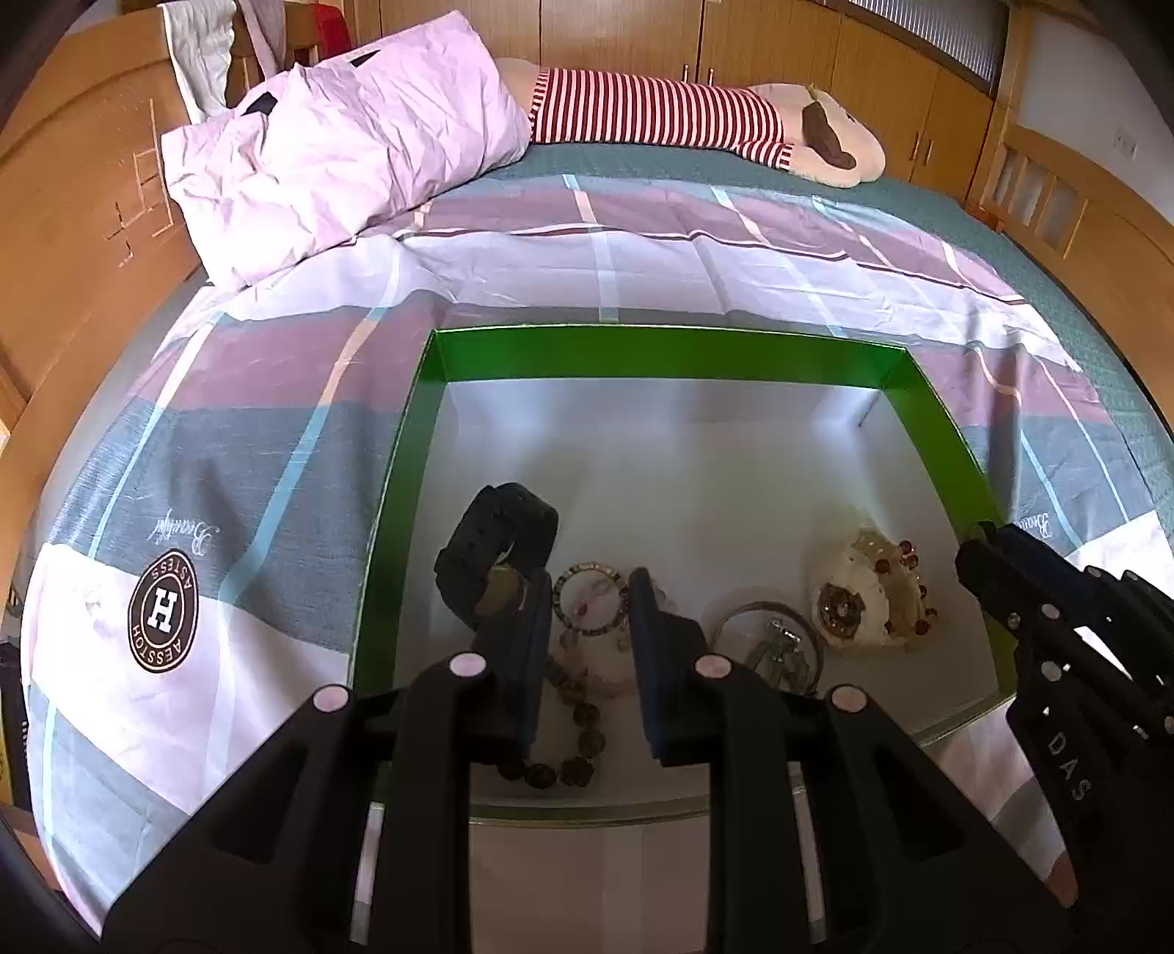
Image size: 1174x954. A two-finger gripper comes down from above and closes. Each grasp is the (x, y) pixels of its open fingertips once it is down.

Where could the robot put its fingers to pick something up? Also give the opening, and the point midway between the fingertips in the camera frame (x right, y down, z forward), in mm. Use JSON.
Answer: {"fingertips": [[831, 528], [914, 668]], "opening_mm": 89, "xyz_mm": [146, 66, 188]}

